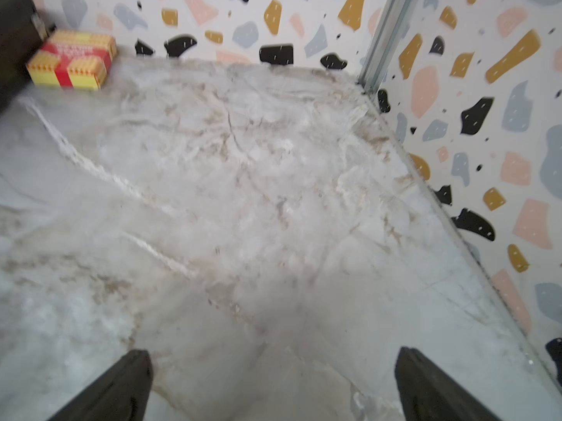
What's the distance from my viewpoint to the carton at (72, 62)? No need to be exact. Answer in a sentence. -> Looking through the camera, the carton at (72, 62) is about 11 inches away.
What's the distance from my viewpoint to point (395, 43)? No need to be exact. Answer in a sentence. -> Looking through the camera, point (395, 43) is about 17 inches away.
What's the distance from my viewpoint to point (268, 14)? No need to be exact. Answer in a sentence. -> Looking through the camera, point (268, 14) is about 15 inches away.
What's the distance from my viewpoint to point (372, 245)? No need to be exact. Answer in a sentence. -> Looking through the camera, point (372, 245) is about 9 inches away.
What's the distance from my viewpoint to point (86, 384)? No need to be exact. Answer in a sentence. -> Looking through the camera, point (86, 384) is about 6 inches away.
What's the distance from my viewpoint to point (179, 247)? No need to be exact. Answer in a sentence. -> Looking through the camera, point (179, 247) is about 8 inches away.
